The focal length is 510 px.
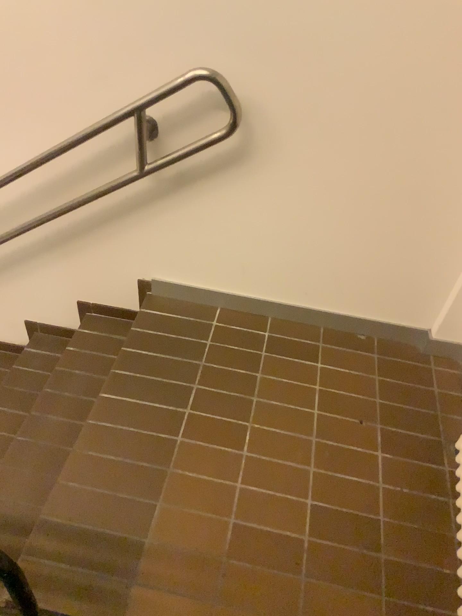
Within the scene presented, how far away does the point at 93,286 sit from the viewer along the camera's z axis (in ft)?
6.93

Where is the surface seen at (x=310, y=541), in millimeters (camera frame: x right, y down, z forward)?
(216, 645, 1369)

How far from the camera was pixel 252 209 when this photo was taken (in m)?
1.72

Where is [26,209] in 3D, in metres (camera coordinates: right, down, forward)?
(-0.76, -0.35, 1.91)

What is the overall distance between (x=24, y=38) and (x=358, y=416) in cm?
156

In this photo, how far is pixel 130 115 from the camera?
1580mm

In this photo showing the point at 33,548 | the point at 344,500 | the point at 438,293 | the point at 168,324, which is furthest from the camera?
the point at 168,324

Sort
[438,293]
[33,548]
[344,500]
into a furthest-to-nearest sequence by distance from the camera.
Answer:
[438,293] > [344,500] > [33,548]

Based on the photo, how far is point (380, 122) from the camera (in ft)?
4.73

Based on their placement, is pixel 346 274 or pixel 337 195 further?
pixel 346 274

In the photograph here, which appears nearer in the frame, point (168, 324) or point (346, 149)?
point (346, 149)

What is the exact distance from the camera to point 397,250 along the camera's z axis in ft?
5.63

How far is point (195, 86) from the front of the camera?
148 centimetres

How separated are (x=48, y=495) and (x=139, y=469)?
0.26m

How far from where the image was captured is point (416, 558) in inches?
53.8

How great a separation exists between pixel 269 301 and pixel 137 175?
677mm

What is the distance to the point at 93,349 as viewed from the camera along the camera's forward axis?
6.73 ft

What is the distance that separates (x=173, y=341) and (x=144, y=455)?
478mm

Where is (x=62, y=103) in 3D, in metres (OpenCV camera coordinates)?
(-0.53, -0.62, 1.60)

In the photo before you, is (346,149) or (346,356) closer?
(346,149)

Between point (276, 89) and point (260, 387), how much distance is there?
0.95 m

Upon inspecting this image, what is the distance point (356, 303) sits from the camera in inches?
75.0

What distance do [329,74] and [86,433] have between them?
4.13ft
